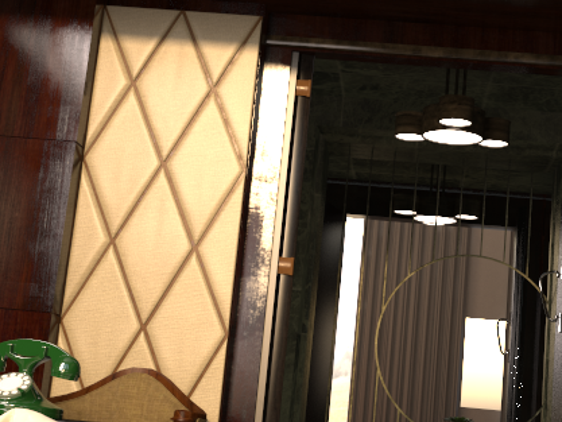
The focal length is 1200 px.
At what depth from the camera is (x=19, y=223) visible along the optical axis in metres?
4.25

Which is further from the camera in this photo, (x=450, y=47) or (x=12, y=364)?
(x=450, y=47)

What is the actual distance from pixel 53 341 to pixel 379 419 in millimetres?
2259

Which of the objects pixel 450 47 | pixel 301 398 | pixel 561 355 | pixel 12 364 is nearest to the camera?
pixel 12 364

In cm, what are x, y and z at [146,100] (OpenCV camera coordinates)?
(-49, -41, 438)

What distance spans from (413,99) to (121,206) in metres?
2.06

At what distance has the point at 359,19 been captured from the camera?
451 cm

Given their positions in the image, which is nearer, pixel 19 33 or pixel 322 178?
pixel 19 33

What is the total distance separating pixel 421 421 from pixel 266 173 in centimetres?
208

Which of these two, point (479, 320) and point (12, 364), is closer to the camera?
point (12, 364)

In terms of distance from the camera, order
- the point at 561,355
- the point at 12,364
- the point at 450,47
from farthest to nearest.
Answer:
the point at 561,355 → the point at 450,47 → the point at 12,364

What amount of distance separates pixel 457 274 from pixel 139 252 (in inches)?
90.1

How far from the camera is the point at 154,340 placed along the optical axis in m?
4.22

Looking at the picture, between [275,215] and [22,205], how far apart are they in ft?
2.97

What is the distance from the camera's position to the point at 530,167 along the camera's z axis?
6150mm

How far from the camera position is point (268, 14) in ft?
14.9

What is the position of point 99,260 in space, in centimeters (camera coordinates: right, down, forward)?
(-65, 18, 430)

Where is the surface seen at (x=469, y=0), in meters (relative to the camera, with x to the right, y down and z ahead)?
(0.67, -0.75, 4.19)

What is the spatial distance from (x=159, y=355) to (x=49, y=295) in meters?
0.43

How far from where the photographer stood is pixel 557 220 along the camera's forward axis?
5.99m

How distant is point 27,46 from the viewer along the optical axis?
4368mm

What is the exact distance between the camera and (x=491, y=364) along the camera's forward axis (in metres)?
5.99

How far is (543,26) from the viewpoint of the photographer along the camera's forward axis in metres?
4.38
